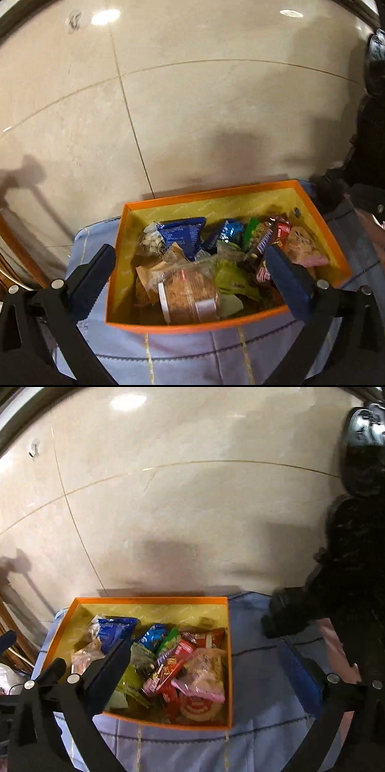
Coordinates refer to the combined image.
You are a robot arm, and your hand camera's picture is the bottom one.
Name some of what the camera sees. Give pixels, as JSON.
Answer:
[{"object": "snack box", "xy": [227, 654]}]

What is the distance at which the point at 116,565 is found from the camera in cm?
39.1

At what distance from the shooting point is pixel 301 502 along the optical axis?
0.28 m

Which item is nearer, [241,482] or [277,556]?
[241,482]

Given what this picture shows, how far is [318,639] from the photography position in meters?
0.32

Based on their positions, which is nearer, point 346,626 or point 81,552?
point 346,626

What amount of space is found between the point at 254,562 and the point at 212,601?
0.13 metres

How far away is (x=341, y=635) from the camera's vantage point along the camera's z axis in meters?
0.26

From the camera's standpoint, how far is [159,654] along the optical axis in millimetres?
291

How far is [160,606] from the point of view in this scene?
343 millimetres

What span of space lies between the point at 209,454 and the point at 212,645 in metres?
0.34

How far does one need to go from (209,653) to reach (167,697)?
9.9cm

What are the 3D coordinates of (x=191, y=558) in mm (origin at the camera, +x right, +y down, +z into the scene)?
(-2, -43, 377)

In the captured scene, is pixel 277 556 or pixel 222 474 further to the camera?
pixel 277 556

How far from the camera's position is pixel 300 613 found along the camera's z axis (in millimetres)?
287

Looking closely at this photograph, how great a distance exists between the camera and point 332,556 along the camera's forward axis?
22.5cm

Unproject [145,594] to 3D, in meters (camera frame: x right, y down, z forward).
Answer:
(-0.115, 0.037, 0.433)

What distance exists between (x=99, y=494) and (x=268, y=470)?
0.31 m
